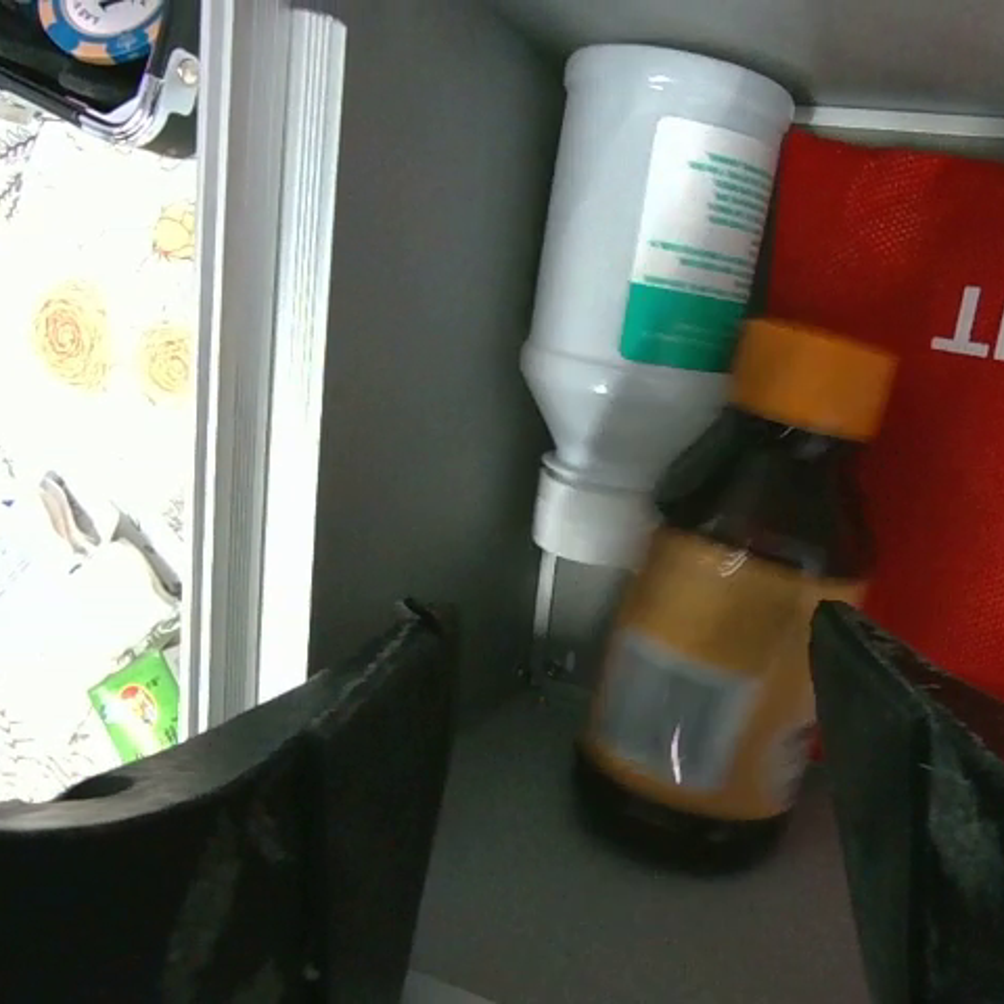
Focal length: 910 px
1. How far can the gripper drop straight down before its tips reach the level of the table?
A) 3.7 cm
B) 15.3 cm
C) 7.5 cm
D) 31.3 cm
C)
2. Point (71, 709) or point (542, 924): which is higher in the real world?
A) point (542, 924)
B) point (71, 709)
A)
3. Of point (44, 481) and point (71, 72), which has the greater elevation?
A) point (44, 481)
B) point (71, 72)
B)
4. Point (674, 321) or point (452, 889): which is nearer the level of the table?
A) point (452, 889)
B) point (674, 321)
B)
